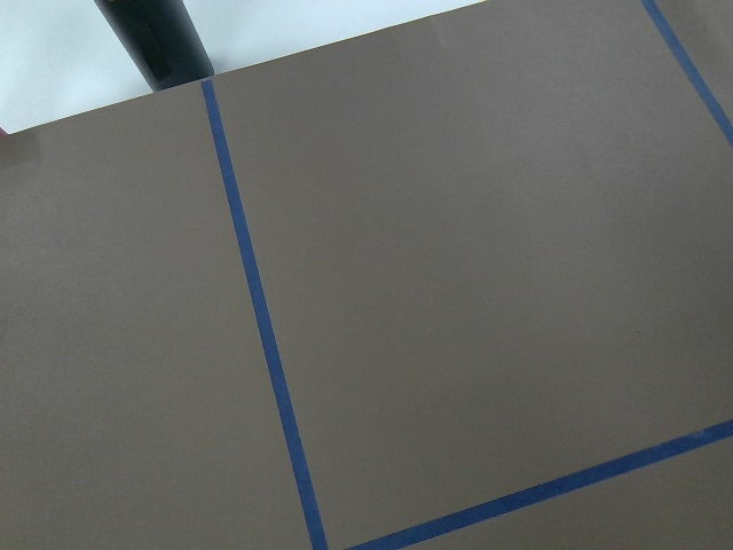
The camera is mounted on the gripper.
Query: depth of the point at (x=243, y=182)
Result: 43.4 cm
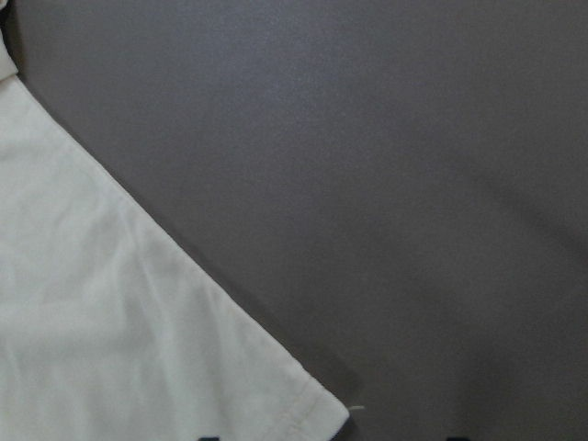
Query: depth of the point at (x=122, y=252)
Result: 19.0 cm
